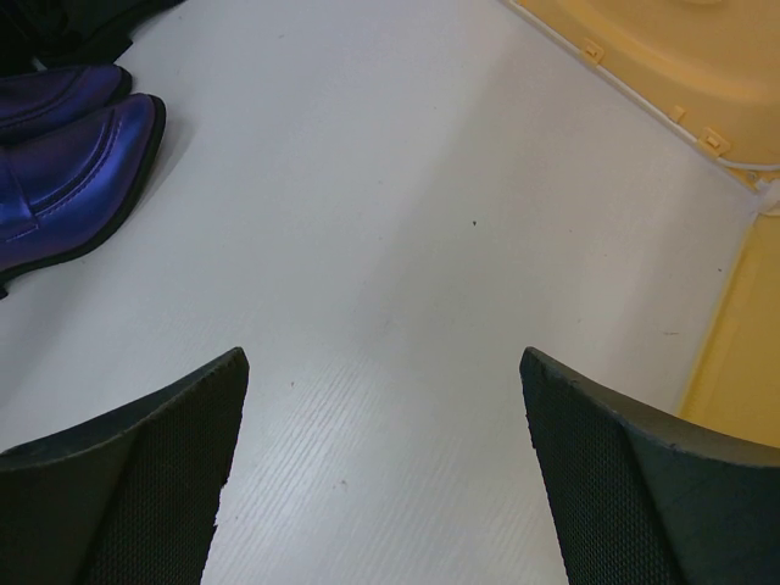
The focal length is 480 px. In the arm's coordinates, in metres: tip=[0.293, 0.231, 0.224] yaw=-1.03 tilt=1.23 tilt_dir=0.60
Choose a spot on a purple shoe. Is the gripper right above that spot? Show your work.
Purple shoe: at (71, 183)
Spot straight below the gripper: (431, 424)
Gap right in the picture ≈ -0.298 m
Gap up in the picture ≈ 0.199 m
Picture right, in the arm's axes = (cos(yaw), sin(yaw)) = (cos(-1.03), sin(-1.03)) = (0.515, -0.857)
Picture up, in the arm's axes = (-sin(yaw), cos(yaw)) = (0.857, 0.515)
Move = gap right · picture right + gap up · picture up = -0.298 · (0.515, -0.857) + 0.199 · (0.857, 0.515) = (0.017, 0.358) m
Goal = tip + move = (0.293, 0.231) + (0.017, 0.358) = (0.310, 0.589) m
Distance to move = √(0.017² + 0.358²) = 0.358 m
Lined up (within 0.02 m)? 0.358 ≥ 0.02, so no
